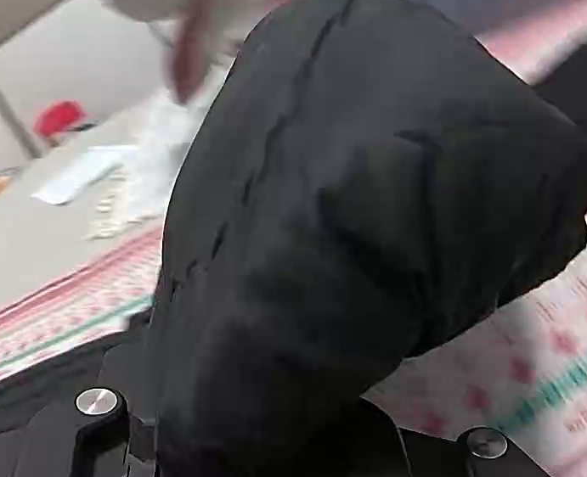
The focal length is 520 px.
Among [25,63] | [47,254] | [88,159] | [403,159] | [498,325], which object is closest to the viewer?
[403,159]

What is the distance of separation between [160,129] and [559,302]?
3.072 feet

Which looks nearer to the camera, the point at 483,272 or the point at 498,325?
the point at 483,272

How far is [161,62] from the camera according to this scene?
2.04 m

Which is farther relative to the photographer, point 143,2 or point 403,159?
point 143,2

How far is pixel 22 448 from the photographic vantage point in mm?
65

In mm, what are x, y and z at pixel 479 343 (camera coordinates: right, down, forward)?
(106, 61, 284)

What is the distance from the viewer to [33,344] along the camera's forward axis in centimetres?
56.0

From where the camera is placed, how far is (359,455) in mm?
71

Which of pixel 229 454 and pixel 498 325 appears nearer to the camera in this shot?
pixel 229 454

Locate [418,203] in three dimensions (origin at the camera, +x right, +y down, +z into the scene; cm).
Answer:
(1.5, -0.4, 6.4)

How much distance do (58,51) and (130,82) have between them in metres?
0.35

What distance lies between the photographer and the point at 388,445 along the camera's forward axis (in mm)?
73

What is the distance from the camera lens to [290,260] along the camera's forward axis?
6.8 cm

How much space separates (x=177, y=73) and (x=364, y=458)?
2.432ft

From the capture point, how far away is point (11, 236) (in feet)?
3.14

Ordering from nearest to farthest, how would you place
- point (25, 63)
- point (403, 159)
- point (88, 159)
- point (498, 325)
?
point (403, 159) → point (498, 325) → point (88, 159) → point (25, 63)

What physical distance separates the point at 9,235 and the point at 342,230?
1069mm

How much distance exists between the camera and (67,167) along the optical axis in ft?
3.95

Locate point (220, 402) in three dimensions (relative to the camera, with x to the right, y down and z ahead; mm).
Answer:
(-9, 22, 68)

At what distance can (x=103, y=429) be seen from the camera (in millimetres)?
73
